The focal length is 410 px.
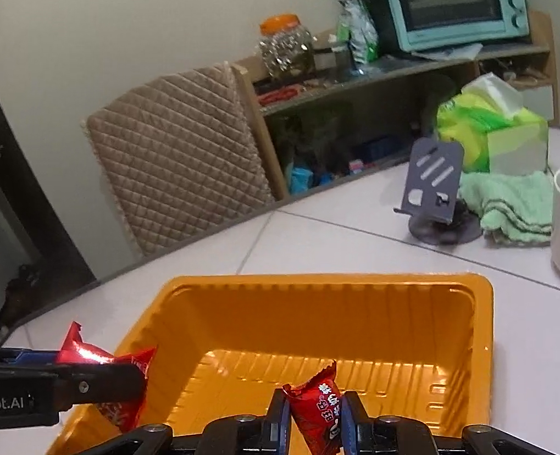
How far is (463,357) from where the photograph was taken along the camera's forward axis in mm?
235

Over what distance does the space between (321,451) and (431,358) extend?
0.18 meters

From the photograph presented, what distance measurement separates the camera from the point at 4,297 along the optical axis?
2.41m

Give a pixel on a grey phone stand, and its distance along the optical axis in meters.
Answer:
[432, 192], 0.386 meters

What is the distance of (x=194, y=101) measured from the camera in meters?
1.05

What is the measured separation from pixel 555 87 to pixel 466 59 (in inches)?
13.85

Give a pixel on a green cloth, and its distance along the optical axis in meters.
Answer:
(508,205), 0.357 meters

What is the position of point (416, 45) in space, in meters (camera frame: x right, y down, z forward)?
(0.348, -0.505, 0.992)

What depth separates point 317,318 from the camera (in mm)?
306

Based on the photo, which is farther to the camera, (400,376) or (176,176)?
(176,176)

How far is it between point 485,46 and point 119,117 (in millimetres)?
1038

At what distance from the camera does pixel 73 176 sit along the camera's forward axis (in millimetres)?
1288

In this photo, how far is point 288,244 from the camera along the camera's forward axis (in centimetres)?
49.1

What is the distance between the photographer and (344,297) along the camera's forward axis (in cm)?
28.9

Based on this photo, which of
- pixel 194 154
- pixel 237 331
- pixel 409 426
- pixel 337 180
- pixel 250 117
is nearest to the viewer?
pixel 409 426

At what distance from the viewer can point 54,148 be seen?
123.0 centimetres

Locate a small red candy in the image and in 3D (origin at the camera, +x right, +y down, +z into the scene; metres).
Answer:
(319,419), at (0.012, 0.062, 0.123)

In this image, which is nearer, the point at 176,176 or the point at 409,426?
the point at 409,426

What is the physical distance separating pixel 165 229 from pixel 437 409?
1.02 m

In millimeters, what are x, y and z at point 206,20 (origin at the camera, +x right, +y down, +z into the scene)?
(-234, -647, 1146)
